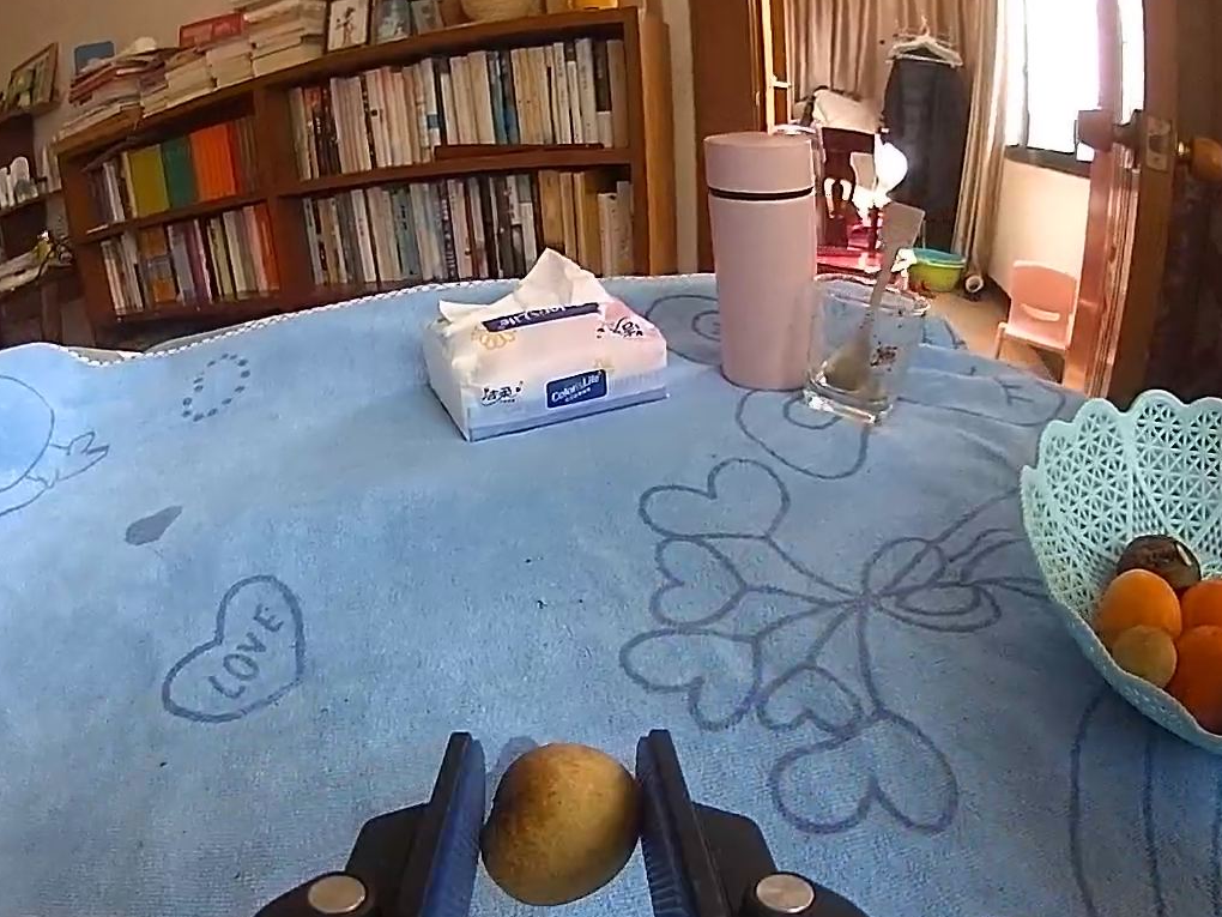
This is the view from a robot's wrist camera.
Need the farther of the small round yellow-brown fruit located at [563, 821] and the tissue pack from the camera.
Answer:
tissue pack
Please determine how far apart the small round yellow-brown fruit located at [563, 821] and the blue cloth located at [110, 643] are. [m] Digits only.
Answer:
0.257
Would you mind estimating how wide the small round yellow-brown fruit located at [563, 821] is, in m? Digits only.
Answer:
0.023
Depth reading at the blue cloth, in m? Digits only.
Answer:
0.277
